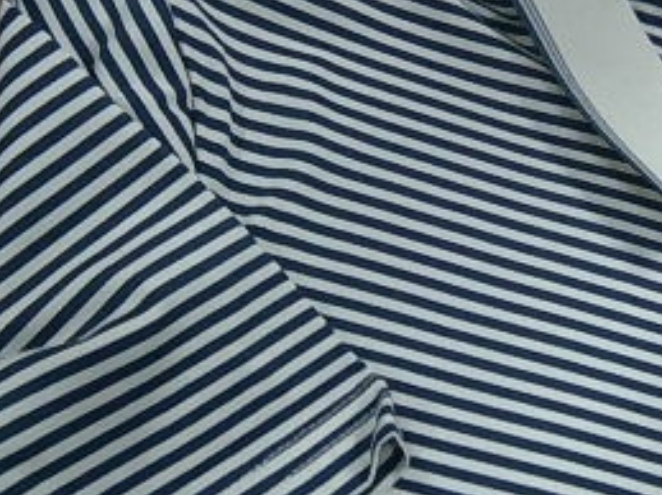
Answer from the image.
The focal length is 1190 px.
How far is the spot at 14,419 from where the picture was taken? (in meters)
0.27 m
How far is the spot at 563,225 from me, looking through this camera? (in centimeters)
33 cm
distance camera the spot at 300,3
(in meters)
0.33 m
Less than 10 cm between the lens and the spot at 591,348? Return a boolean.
false
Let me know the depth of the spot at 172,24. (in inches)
12 in
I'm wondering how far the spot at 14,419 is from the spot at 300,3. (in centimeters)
14 cm
